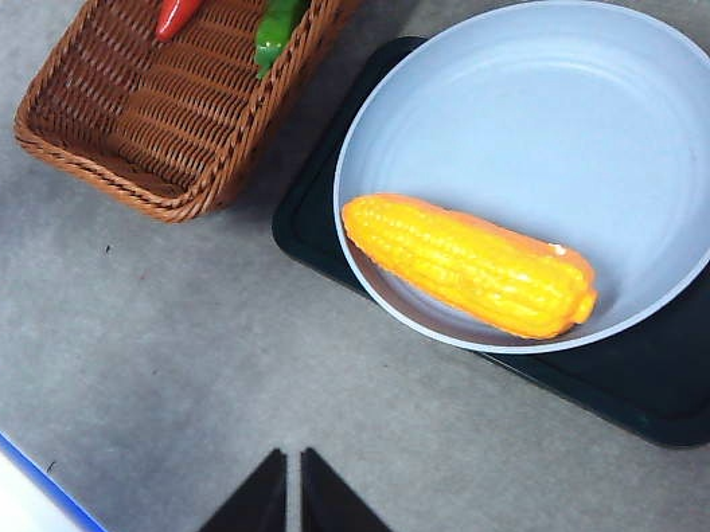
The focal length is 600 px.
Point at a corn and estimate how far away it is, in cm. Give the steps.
Location: (468, 263)
Edges: (343, 223), (591, 309)
Apparent size = sqrt((591 - 343)^2 + (309 - 223)^2) = 262 px
True size: about 13.2 cm
Depth = focal length * true size / apparent size = 600 * 13.2 / 262 = 30.2 cm
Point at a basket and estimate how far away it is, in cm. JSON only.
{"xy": [166, 121], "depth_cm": 44.7}
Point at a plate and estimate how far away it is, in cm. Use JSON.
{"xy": [549, 121], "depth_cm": 34.3}
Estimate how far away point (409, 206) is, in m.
0.32
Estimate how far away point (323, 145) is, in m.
0.40
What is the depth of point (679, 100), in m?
0.31
